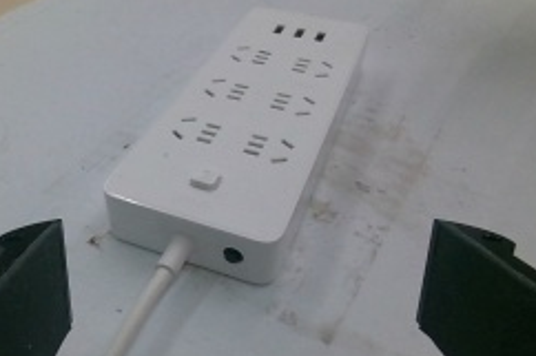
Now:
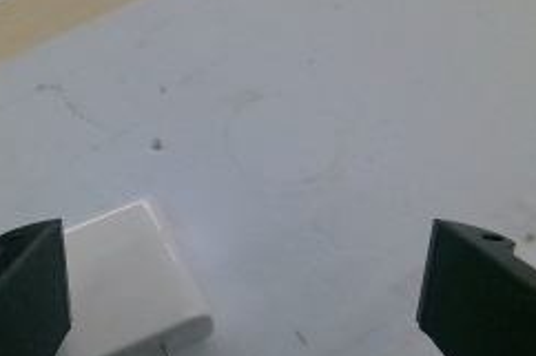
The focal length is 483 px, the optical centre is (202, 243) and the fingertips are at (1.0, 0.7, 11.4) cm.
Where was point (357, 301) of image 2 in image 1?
[21, 205]
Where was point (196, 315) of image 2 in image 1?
out of view
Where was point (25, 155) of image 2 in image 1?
out of view
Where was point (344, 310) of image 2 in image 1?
[12, 211]
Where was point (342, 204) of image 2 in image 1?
[8, 161]
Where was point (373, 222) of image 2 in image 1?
[29, 164]
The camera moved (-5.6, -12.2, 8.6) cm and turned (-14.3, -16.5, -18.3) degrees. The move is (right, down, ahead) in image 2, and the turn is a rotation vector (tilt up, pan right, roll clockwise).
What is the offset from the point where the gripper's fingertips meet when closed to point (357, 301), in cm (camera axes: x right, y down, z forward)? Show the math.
Same point in image 1: (21, 205)
Lens distortion: small
With the camera's turn undone = (21, 205) rotated by (14.3, 16.5, 18.3) degrees = (200, 51)
Parallax in y = 51 - 301 = -250 px
Pixels from centre = 51 - 243 = -192 px
Depth = (focal length * move down - pixels from centre * move ahead) / parallax = (483 * (-12.2) - (-192) * 8.6) / (-250) = (-5892.6 - (-1651.2)) / (-250) = -4241.4 / (-250) = 17.0 cm
Right of the camera = (x - centre x) * depth / focal length = (357 - 202) * 17.0 / 483 = 5.5 cm
Down from the camera = (y - centre y) * depth / focal length = (301 - 243) * 17.0 / 483 = 2.0 cm
From the fingertips = (right, down, depth) - fingertips = (5.5, 2.0, 17.0) - (1.0, 0.7, 11.4) = (4.5, 1.3, 5.6) cm
Would the fingertips close on that exact spot? no
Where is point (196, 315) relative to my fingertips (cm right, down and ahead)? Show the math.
Same point in image 1: out of view, so can't triangulate
Depth by eye ~ 14.8 cm
Right of the camera = (x - centre x) * depth / focal length = (196 - 202) * 14.8 / 483 = -0.2 cm
Down from the camera = (y - centre y) * depth / focal length = (315 - 243) * 14.8 / 483 = 2.2 cm
From the fingertips = (right, down, depth) - fingertips = (-0.2, 2.2, 14.8) - (1.0, 0.7, 11.4) = (-1.2, 1.5, 3.4) cm
Would the fingertips close on that exact spot? no
